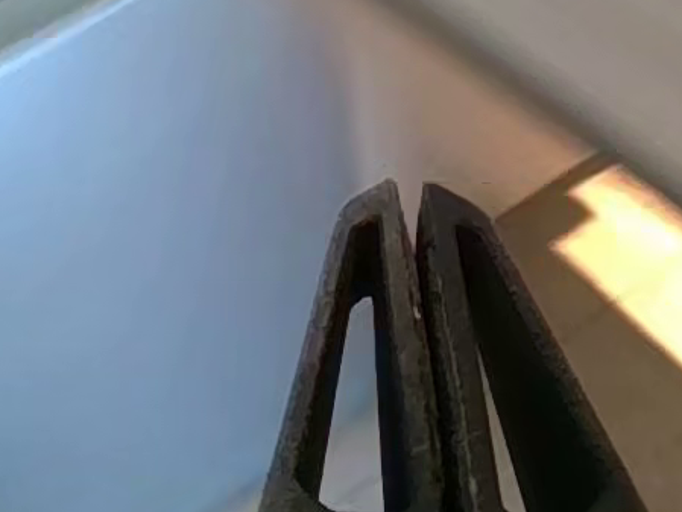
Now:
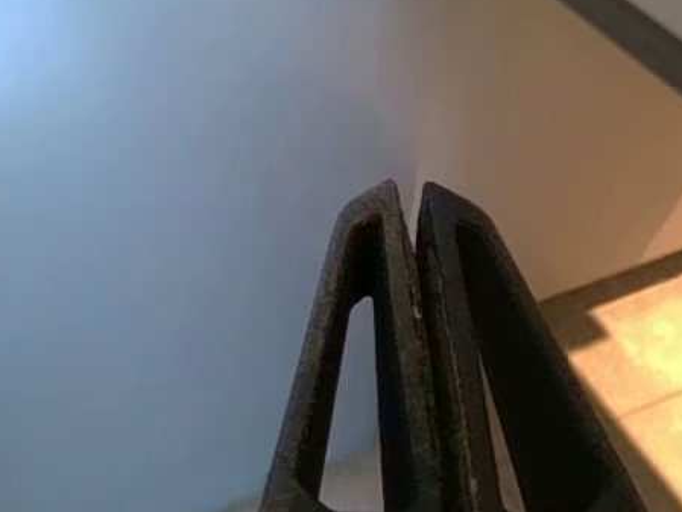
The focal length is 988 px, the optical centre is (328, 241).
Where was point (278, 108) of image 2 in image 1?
[201, 155]
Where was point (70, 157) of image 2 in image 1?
[2, 267]
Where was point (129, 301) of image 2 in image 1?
[104, 361]
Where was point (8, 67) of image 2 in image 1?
out of view
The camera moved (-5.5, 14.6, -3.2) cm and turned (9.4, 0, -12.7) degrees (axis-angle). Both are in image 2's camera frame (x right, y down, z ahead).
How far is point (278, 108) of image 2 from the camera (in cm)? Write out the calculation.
In image 1: (201, 155)
Lens distortion: small
Corrected for the turn = (201, 155) rotated by (-9.4, 0, 12.7) degrees = (205, 290)
Parallax in y = 290 - 108 = 182 px
Pixels from centre = 290 - 241 = 49 px
Depth = (focal length · move down - pixels from centre · move ahead) / parallax = (988 · 14.6 - 49 · (-3.2)) / 182 = (14424.8 - (-156.8)) / 182 = 14581.6 / 182 = 80.1 cm
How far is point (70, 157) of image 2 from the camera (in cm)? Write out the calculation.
In image 1: (2, 267)
Lens distortion: small
Corrected for the turn = (2, 267) rotated by (-9.4, 0, 12.7) degrees = (-18, 356)
Parallax in y = 356 - 157 = 199 px
Pixels from centre = 356 - 241 = 115 px
Depth = (focal length · move down - pixels from centre · move ahead) / parallax = (988 · 14.6 - 115 · (-3.2)) / 199 = (14424.8 - (-368)) / 199 = 14792.8 / 199 = 74.3 cm
